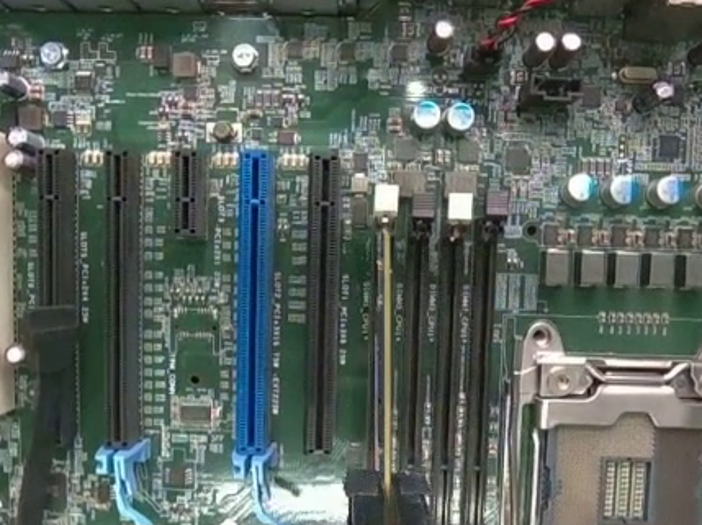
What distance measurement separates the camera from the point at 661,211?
0.196 m

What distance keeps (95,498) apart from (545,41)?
195 mm

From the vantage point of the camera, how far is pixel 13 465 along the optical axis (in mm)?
203

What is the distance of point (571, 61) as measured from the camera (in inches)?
7.69

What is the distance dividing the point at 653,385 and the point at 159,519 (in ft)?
0.525

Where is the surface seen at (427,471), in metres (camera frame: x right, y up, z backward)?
(0.024, -0.065, -0.197)

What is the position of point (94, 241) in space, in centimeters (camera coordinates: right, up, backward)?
(-8.0, 0.6, -20.0)

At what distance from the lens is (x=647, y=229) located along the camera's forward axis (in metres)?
0.195

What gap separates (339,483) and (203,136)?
116mm

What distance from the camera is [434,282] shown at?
0.197 m

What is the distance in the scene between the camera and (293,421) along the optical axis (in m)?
0.200

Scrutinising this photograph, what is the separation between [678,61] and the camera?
7.70 inches

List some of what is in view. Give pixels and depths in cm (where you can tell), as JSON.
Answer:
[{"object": "empty processor socket", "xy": [634, 462], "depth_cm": 19.5}, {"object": "ram", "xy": [388, 352]}]

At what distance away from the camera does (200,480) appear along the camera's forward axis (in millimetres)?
201

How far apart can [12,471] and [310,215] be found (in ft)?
0.417
